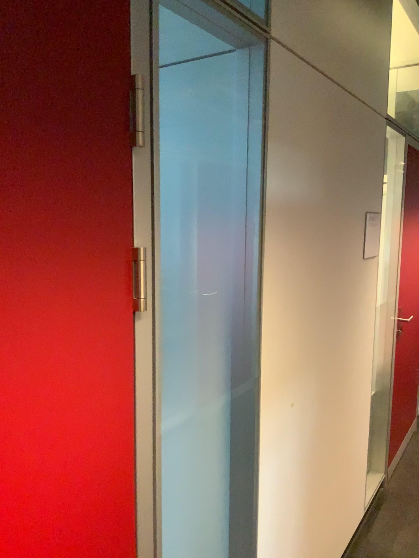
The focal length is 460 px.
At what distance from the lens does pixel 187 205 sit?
1.49 meters

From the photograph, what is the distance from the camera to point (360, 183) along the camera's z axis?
6.68 ft

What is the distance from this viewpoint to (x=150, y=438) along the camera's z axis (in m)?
0.94

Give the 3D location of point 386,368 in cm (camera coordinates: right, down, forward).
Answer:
(109, 59, 285)

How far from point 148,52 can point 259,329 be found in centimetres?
78

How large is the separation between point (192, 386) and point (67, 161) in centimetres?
102

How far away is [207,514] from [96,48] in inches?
56.5

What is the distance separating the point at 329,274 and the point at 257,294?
60cm

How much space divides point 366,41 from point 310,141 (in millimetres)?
776

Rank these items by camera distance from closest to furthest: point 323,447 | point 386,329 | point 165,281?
point 165,281
point 323,447
point 386,329

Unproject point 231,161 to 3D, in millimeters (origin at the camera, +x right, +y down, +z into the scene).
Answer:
(65, -320, 1329)

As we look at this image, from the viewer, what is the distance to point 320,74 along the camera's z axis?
1571mm

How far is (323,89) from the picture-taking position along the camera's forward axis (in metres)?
1.60

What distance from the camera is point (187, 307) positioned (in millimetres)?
1546

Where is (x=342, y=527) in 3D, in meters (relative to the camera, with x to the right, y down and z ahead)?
(0.65, 1.24, 2.25)

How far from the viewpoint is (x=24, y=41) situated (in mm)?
646

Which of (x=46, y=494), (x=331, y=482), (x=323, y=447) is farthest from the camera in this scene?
(x=331, y=482)

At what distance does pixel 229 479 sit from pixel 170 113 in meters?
1.17

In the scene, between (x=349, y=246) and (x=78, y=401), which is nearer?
(x=78, y=401)

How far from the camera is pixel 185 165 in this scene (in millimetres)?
1485

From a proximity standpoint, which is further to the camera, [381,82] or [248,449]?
[381,82]

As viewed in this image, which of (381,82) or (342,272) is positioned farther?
(381,82)

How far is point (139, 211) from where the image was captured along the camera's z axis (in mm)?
879
